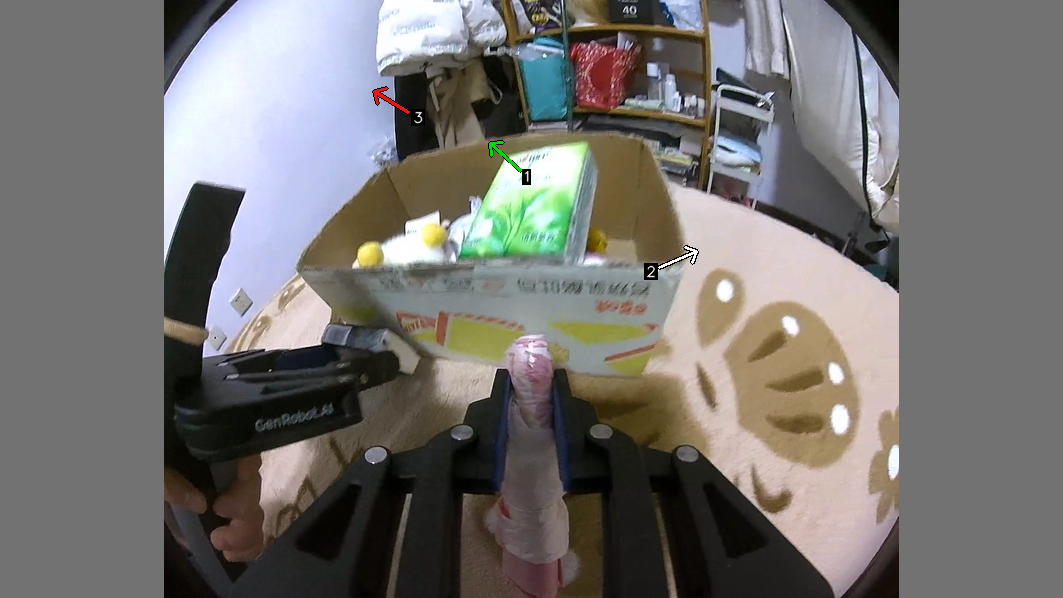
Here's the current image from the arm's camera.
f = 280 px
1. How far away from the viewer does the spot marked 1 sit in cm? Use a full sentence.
Measured from the camera, the spot marked 1 is 20.8 centimeters away.
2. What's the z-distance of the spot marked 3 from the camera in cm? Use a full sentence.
In camera coordinates, the spot marked 3 has a depth of 83.5 centimeters.
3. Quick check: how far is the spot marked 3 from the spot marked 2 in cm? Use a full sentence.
The estimated distance from the spot marked 2 to the spot marked 3 is 135.7 centimeters.
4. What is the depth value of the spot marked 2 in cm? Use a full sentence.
In this image, the depth of the spot marked 2 is roughly 25.8 centimeters.
